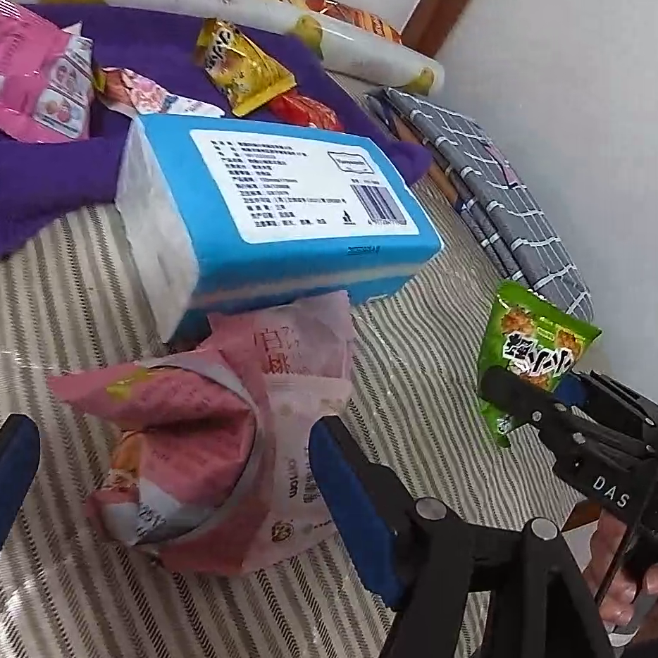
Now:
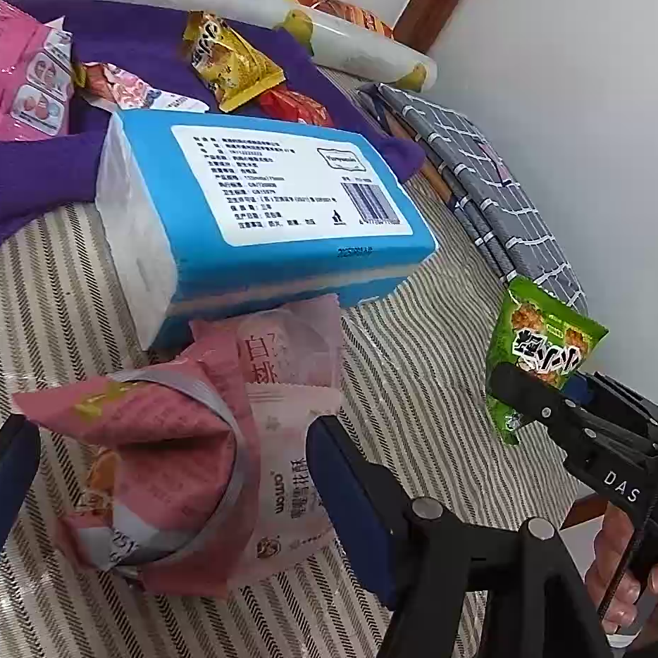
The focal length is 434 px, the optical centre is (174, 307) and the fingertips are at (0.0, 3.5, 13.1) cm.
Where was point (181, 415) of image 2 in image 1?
[206, 395]
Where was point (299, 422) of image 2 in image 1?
[311, 410]
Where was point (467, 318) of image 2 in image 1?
[474, 318]
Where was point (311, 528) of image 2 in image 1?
[322, 514]
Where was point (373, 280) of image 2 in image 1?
[381, 278]
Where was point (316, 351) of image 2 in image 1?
[327, 344]
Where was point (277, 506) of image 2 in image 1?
[290, 490]
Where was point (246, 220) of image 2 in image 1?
[261, 220]
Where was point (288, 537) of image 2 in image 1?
[301, 521]
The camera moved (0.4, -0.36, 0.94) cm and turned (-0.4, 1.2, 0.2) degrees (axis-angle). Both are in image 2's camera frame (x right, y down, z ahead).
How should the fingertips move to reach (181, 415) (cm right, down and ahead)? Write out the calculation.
Match in image 1: (206, 395)
Lens distortion: small
With the camera's turn undone = (206, 395) rotated by (0.4, -1.2, -0.2) degrees = (197, 392)
Shift in y = 392 − 415 = -23 px
Pixels from centre = 392 − 307 = 85 px
Depth = (focal length × move down − pixels from centre × move ahead) / shift = (434 × (-0.36) − 85 × 0.94) / (-23) = (-156.24 − 79.9) / (-23) = -236.14 / (-23) = 10.3 cm
Right of the camera = (x − centre x) × depth / focal length = (181 − 174) × 10.3 / 434 = 0.2 cm
Down from the camera = (y − centre y) × depth / focal length = (415 − 307) × 10.3 / 434 = 2.6 cm
Offset = (right, down, depth) − fingertips = (0.2, 2.6, 10.3) − (0.0, 3.5, 13.1) = (0.2, -0.9, -2.8) cm
Between the fingers? maybe
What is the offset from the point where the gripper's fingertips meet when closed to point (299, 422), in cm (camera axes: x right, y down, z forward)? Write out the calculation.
Match in image 1: (311, 410)
Lens distortion: small
With the camera's turn undone = (311, 410) rotated by (0.4, -1.2, -0.2) degrees = (301, 406)
Shift in y = 406 − 422 = -16 px
Pixels from centre = 406 − 307 = 99 px
Depth = (focal length × move down − pixels from centre × move ahead) / shift = (434 × (-0.36) − 99 × 0.94) / (-16) = (-156.24 − 93.06) / (-16) = -249.3 / (-16) = 15.6 cm
Right of the camera ≈ 4.8 cm
Down from the camera ≈ 4.4 cm
Offset = (right, down, depth) − fingertips = (4.8, 4.4, 15.6) − (0.0, 3.5, 13.1) = (4.8, 0.9, 2.5) cm
Between the fingers? no
